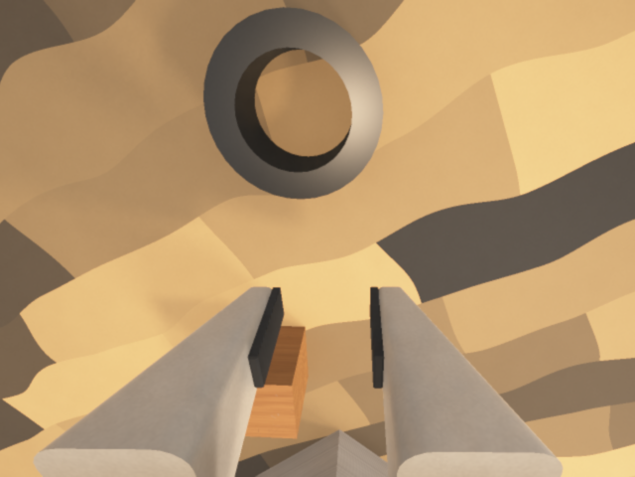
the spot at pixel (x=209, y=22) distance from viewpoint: 10.4 centimetres.
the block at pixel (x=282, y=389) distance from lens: 12.7 centimetres.
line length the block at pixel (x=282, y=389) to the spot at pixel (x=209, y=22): 12.2 centimetres.
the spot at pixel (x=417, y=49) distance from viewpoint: 9.8 centimetres.
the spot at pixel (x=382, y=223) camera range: 12.5 centimetres.
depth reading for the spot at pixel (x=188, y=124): 11.9 centimetres.
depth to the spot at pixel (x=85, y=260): 15.1 centimetres.
